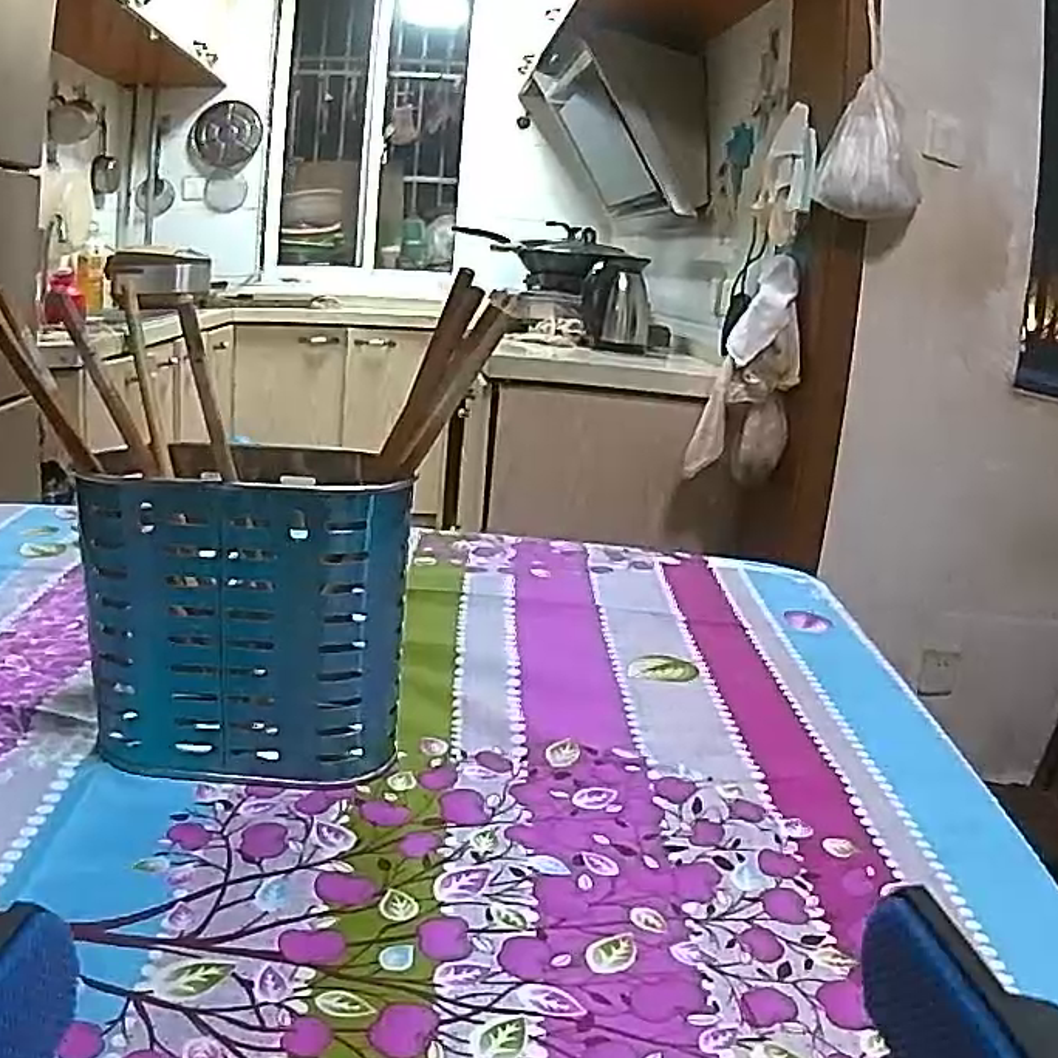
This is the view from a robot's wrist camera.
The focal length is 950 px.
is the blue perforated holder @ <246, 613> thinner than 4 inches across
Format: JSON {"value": false}
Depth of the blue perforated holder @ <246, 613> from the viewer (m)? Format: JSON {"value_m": 0.396}
